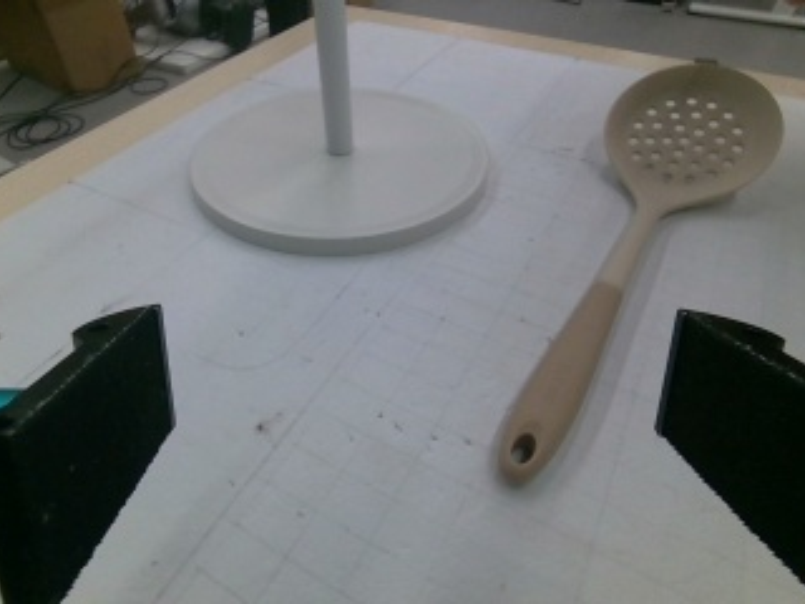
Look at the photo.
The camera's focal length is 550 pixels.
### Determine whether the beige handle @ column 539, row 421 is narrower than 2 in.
yes

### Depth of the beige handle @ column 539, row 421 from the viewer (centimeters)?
~22.3 cm

